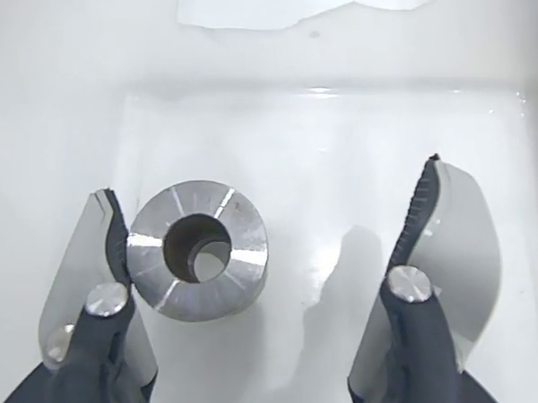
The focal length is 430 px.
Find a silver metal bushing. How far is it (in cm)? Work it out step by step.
Position in the image: (198, 242)
Edge pixels: (197, 181), (197, 321)
Span in pixels = 321 - 181 = 140 px
True span ≈ 3.7 cm
Depth = focal length * true span / span in pixels = 430 * 3.7 / 140 = 11.4 cm
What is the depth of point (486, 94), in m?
0.178
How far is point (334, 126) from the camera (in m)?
0.178
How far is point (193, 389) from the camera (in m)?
0.151
